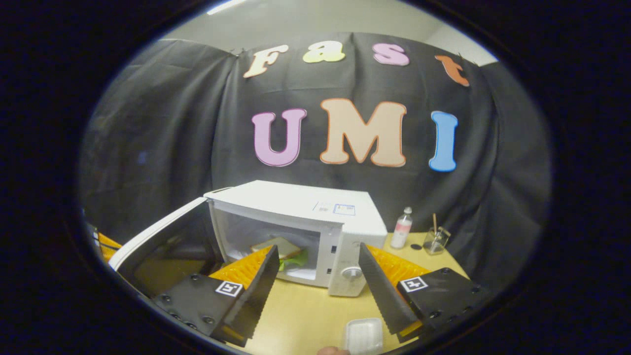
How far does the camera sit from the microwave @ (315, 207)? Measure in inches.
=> about 14 in
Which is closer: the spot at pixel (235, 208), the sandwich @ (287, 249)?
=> the spot at pixel (235, 208)
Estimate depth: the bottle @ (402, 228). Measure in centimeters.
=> about 51 cm
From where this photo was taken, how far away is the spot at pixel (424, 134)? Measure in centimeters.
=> about 55 cm
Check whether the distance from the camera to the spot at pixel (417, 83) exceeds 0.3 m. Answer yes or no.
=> yes
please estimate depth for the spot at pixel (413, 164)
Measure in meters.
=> about 0.59 m
